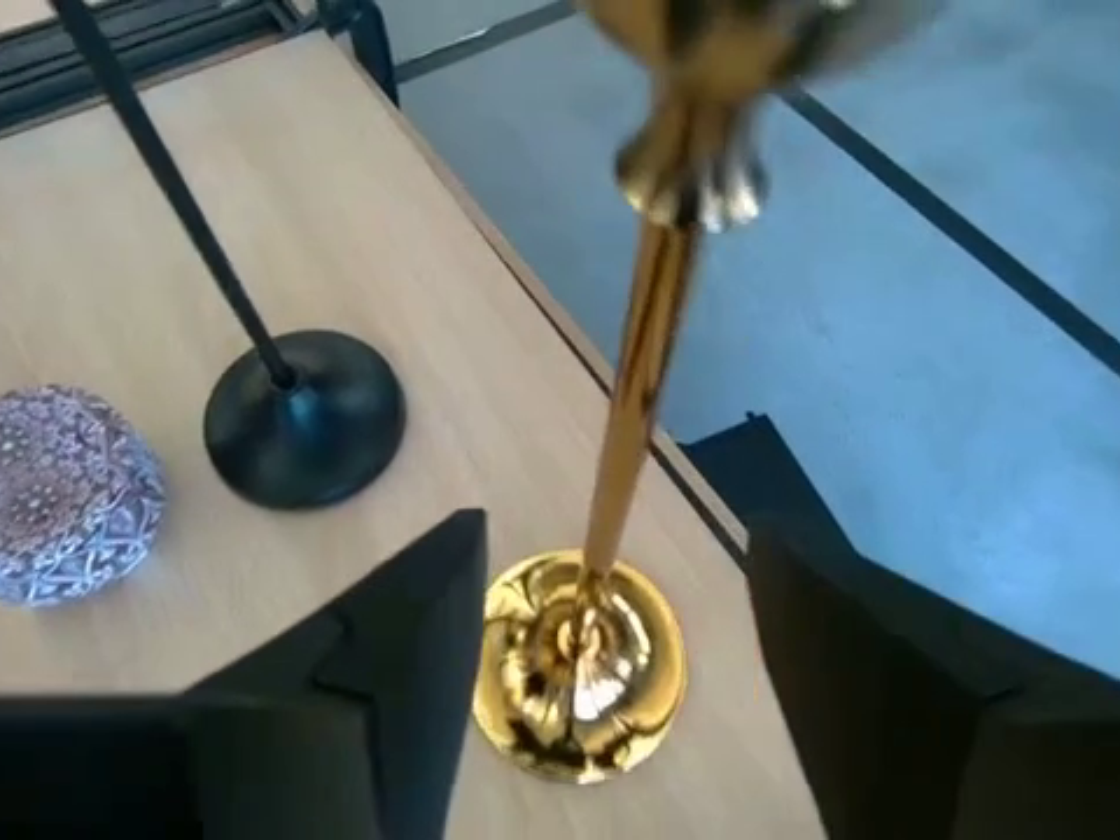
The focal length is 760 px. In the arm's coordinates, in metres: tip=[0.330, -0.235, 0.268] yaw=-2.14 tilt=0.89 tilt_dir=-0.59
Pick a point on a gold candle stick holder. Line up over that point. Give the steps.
Gold candle stick holder: at (582, 680)
Going straight down, the gripper lands at: (583, 705)
Error right in the image ≈ -0.001 m
Error up in the image ≈ 0.007 m
Image right, in the arm's axes = (cos(yaw), sin(yaw)) = (cos(-2.14), sin(-2.14)) = (-0.539, -0.842)
Image up, in the arm's axes = (-sin(yaw), cos(yaw)) = (0.842, -0.539)
Move = error right × image right + error up × image up = -0.001 × (-0.539, -0.842) + 0.007 × (0.842, -0.539) = (0.006, -0.003) m
Goal = tip + move = (0.330, -0.235) + (0.006, -0.003) = (0.336, -0.238) m
Length of the move = √(0.006² + (-0.003)²) = 0.007 m
Already lined up (within 0.02 m)? 0.007 < 0.02, so yes
